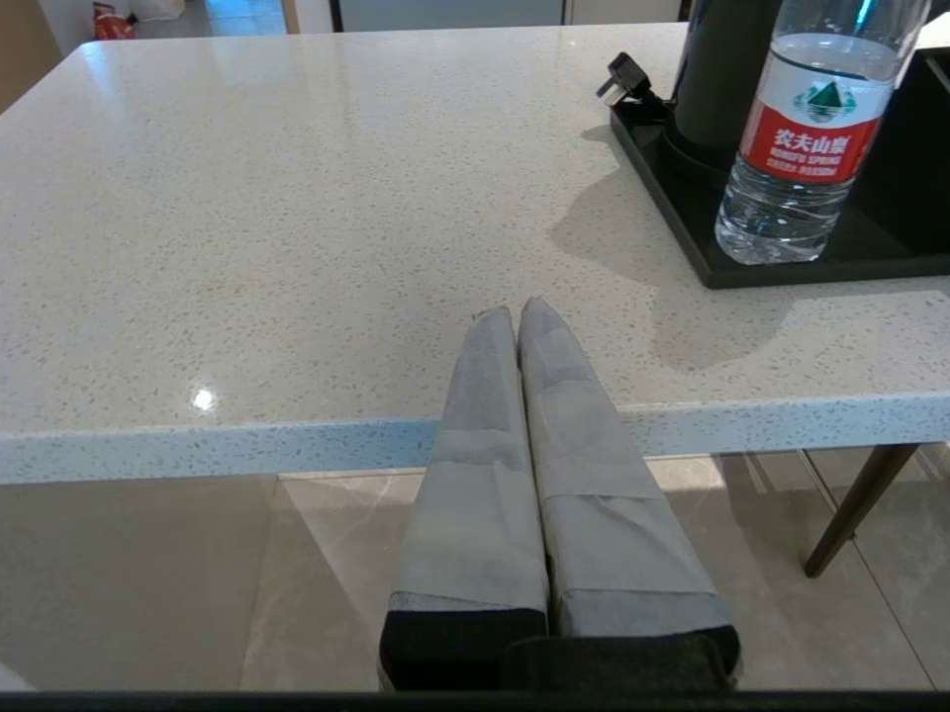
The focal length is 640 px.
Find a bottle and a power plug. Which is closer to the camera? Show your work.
Bottle: at (803, 137), depth ≈ 30.8 cm
Power plug: at (626, 81), depth ≈ 47.4 cm
Compare the depths: 30.8 < 47.4
Answer: bottle
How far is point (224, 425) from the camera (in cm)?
30.0
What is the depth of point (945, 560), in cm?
115.4
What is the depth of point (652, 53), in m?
0.59
